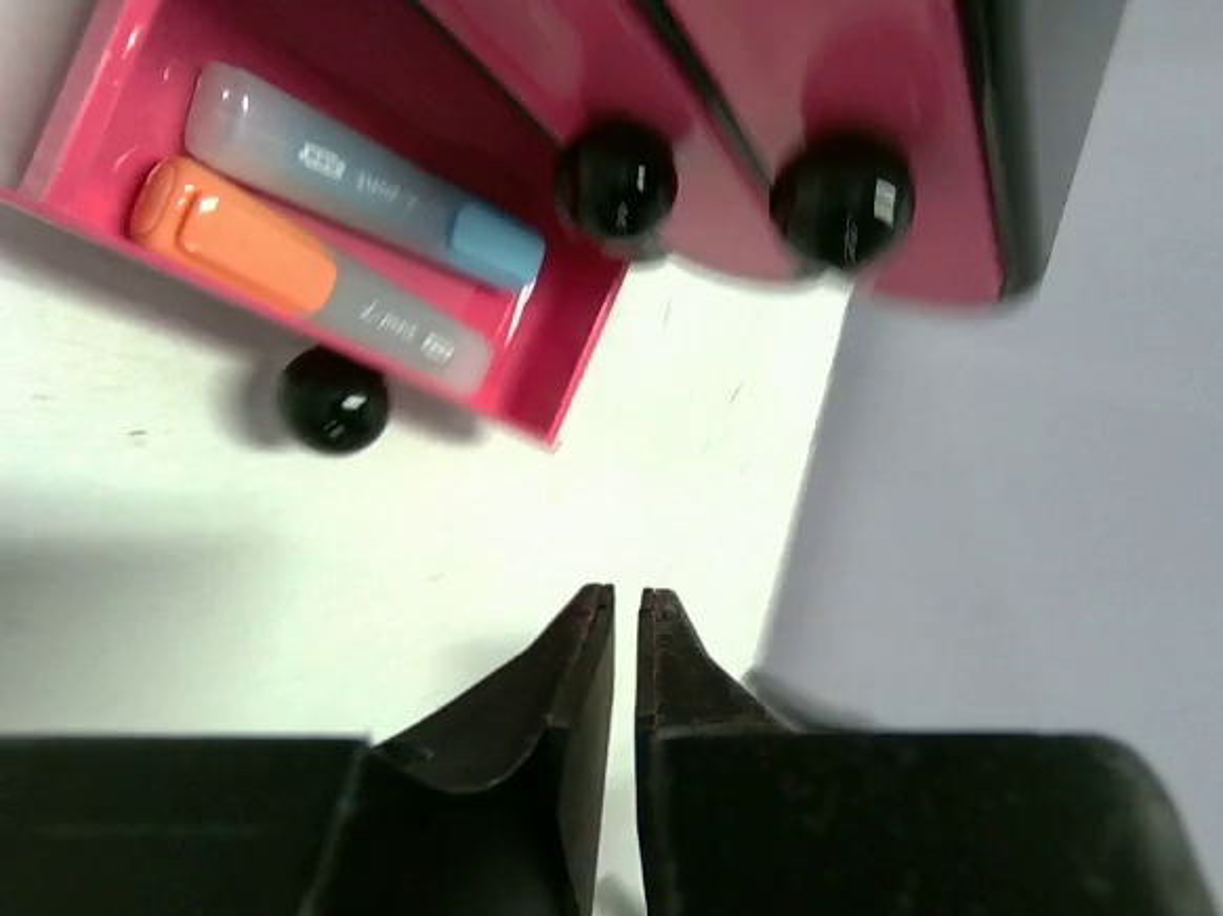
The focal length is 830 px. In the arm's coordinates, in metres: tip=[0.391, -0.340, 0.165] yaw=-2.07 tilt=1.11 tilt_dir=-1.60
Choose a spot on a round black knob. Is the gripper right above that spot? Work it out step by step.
Round black knob: pixel (333, 398)
Going straight down, the gripper lands at: (150, 455)
Error right in the picture ~ 0.028 m
Error up in the picture ~ 0.013 m
Picture right, in the arm's axes = (cos(yaw), sin(yaw)) = (cos(-2.07), sin(-2.07)) = (-0.479, -0.878)
Picture up, in the arm's axes = (-sin(yaw), cos(yaw)) = (0.878, -0.479)
Move = error right * picture right + error up * picture up = 0.028 * (-0.479, -0.878) + 0.013 * (0.878, -0.479) = (-0.002, -0.031) m
Goal = tip + move = (0.391, -0.340) + (-0.002, -0.031) = (0.389, -0.371) m
Length of the move = sqrt((-0.002)**2 + (-0.031)**2) = 0.031 m
Lined up (within 0.02 m)? 0.031 >= 0.02, so no
